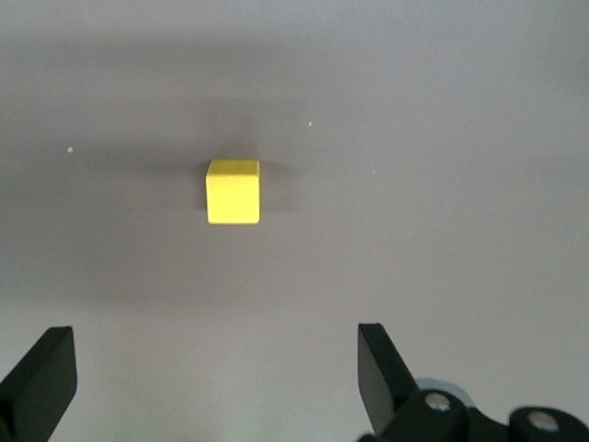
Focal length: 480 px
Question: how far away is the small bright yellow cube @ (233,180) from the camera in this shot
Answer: 446 mm

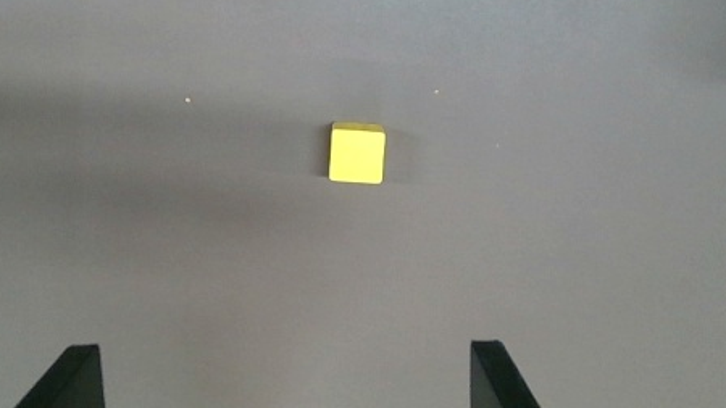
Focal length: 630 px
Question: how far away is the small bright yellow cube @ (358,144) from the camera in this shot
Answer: 574 mm

